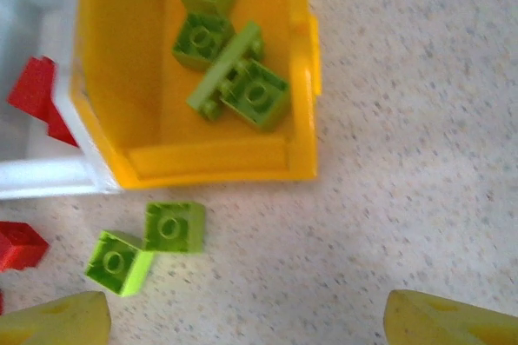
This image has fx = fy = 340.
Cropping in from just one edge, from which edge, top or bottom, would the long lime green lego seen at (246,44) survive longer than the red lego seen at (10,244)?
bottom
If x runs from the photo's left edge rightward, is the square green lego seen at (175,227)'s x minus the red lego seen at (10,244)'s x positive?
yes
If a crop mistakenly cut the square green lego seen at (175,227) out of the photo, which half was kept, right or left?
right
To check whether a tray fits between them, you run a ruler from the long lime green lego seen at (246,44) toward the red lego seen at (10,244). Which way in the picture does it point, right or left?
left
If this photo were turned upside down, which would then appear lower in it: the red lego seen at (10,244) or the long lime green lego seen at (246,44)?
the long lime green lego
